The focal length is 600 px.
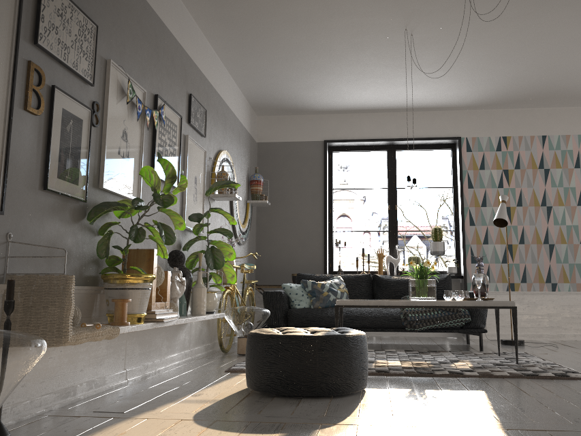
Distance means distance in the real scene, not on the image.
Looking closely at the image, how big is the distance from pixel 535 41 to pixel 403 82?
1.62 meters

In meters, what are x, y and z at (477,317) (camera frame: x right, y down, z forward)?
(1.88, 0.99, 6.08)

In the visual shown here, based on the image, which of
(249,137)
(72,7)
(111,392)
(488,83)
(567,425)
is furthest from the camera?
(249,137)

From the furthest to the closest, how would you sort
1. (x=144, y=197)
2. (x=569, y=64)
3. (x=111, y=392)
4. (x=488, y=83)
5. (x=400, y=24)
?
(x=488, y=83) > (x=569, y=64) > (x=400, y=24) > (x=144, y=197) > (x=111, y=392)

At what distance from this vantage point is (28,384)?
283 cm

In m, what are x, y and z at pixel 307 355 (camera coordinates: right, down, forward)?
(0.09, 0.75, 3.31)

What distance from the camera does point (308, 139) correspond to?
27.1ft

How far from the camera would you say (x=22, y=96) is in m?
2.76

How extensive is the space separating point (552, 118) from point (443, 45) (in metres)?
2.77

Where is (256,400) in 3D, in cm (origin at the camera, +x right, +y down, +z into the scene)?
(-18, 98, 329)

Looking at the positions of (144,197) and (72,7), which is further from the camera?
(144,197)

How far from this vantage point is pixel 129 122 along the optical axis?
3921 mm

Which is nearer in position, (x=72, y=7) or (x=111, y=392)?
(x=72, y=7)

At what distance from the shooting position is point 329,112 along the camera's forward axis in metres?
8.19

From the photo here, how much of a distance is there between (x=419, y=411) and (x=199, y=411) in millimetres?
1063

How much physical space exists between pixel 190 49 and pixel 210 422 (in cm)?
357

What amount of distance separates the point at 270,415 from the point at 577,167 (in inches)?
251

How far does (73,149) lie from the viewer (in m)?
3.19

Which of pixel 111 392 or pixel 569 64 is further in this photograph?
pixel 569 64

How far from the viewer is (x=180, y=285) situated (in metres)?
4.38

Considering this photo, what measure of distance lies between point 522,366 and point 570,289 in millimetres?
3464

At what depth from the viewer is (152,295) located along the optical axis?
367cm

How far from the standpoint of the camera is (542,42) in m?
5.79
